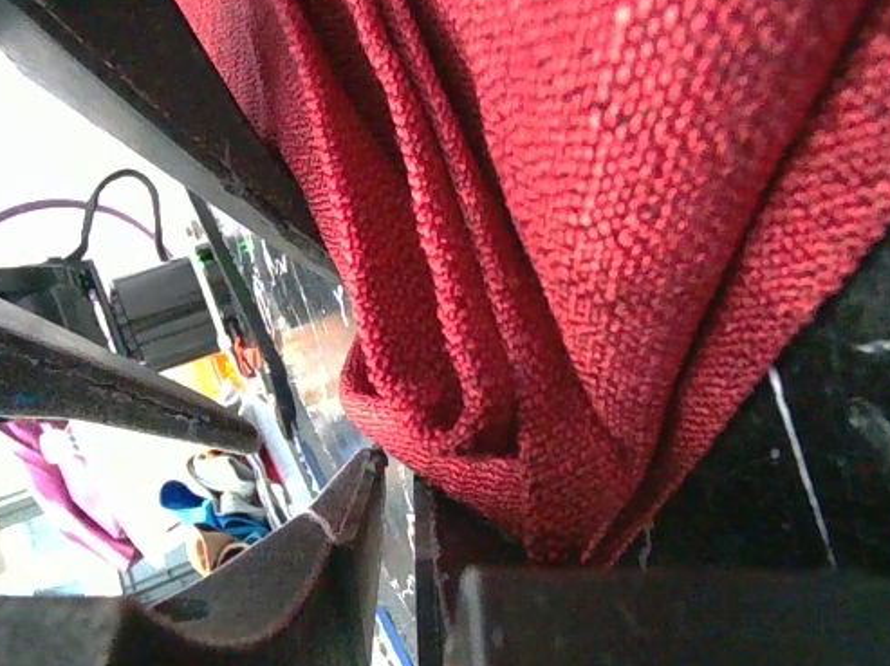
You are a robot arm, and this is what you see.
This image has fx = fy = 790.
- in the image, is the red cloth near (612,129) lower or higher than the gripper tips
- In the image, the red cloth near (612,129) appears higher than the gripper tips.
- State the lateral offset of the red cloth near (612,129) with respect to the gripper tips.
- 0.020 metres to the right to line up with the red cloth near (612,129).
